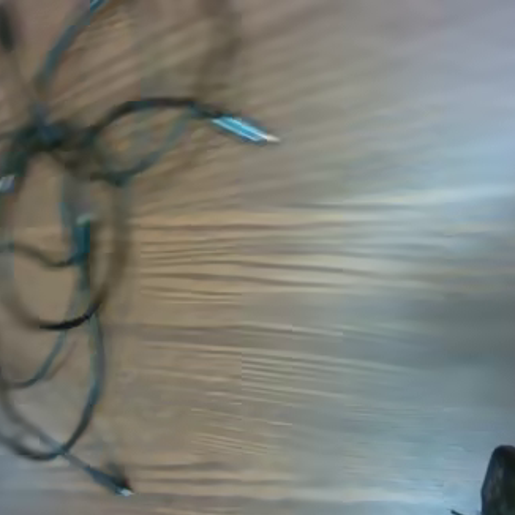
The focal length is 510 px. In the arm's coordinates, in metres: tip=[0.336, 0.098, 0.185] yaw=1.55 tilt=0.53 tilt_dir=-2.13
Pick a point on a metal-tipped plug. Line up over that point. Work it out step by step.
Metal-tipped plug: at (239, 127)
Going straight down, the gripper lands at: (408, 295)
Error right in the picture ~ -0.100 m
Error up in the picture ~ 0.090 m
Picture right, in the arm's axes = (cos(yaw), sin(yaw)) = (cos(1.55), sin(1.55)) = (0.021, 1.000)
Picture up, in the arm's axes = (-sin(yaw), cos(yaw)) = (-1.000, 0.021)
Move = error right * picture right + error up * picture up = -0.100 * (0.021, 1.000) + 0.090 * (-1.000, 0.021) = (-0.092, -0.098) m
New position = tip + move = (0.336, 0.098) + (-0.092, -0.098) = (0.244, 0.000) m
Length of the move = sqrt((-0.092)**2 + (-0.098)**2) = 0.134 m
Already lined up (within 0.02 m)? 0.134 >= 0.02, so no
